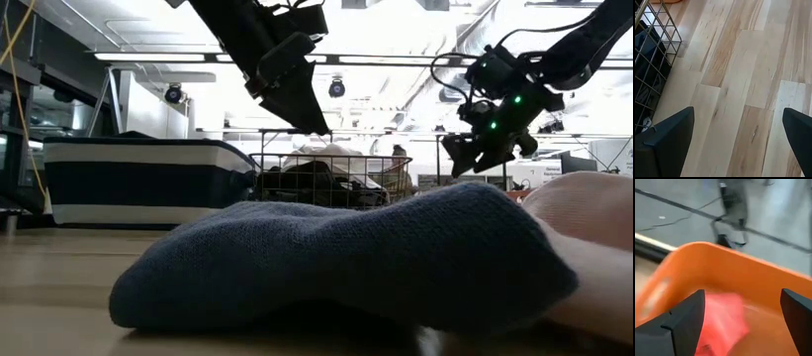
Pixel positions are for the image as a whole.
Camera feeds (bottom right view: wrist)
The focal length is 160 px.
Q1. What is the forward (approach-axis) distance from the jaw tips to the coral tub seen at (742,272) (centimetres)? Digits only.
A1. 7.9

